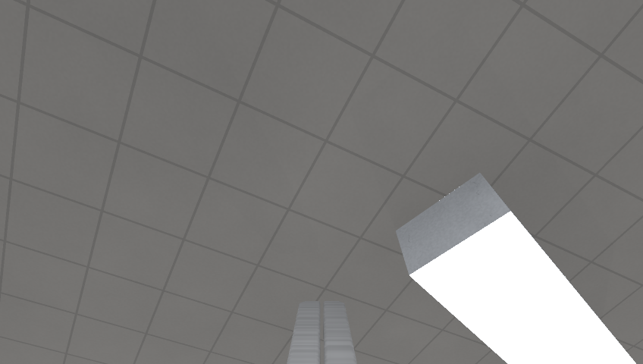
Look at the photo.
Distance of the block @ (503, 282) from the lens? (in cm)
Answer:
~10.3 centimeters
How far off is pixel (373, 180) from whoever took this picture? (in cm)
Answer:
~10.9 centimeters
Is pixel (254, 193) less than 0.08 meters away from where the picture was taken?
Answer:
no
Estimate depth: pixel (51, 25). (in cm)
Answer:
~8.7 centimeters
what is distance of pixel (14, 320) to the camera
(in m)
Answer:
~0.137 meters
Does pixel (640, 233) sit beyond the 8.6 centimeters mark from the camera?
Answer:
yes
